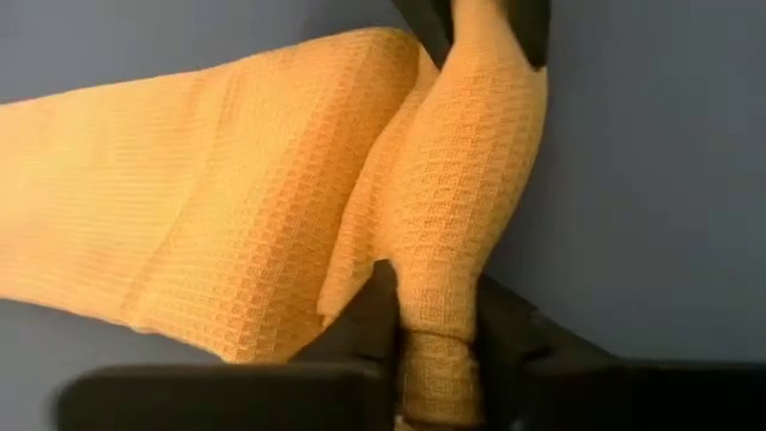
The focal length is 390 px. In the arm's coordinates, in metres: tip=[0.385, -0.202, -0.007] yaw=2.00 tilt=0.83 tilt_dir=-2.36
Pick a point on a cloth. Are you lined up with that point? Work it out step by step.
Cloth: at (304, 183)
Spot straight below the gripper: (422, 286)
Offset right in the picture: about -0.028 m
Offset up in the picture: about 0.029 m
Picture right, in the arm's axes = (cos(yaw), sin(yaw)) = (cos(2.00), sin(2.00)) = (-0.416, 0.909)
Picture up, in the arm's axes = (-sin(yaw), cos(yaw)) = (-0.909, -0.416)
Move = offset right * picture right + offset up * picture up = -0.028 * (-0.416, 0.909) + 0.029 * (-0.909, -0.416) = (-0.015, -0.038) m
Goal = tip + move = (0.385, -0.202) + (-0.015, -0.038) = (0.370, -0.240) m
Length of the move = sqrt((-0.015)^2 + (-0.038)^2) = 0.041 m
Lined up (within 0.02 m)? 0.041 >= 0.02, so no
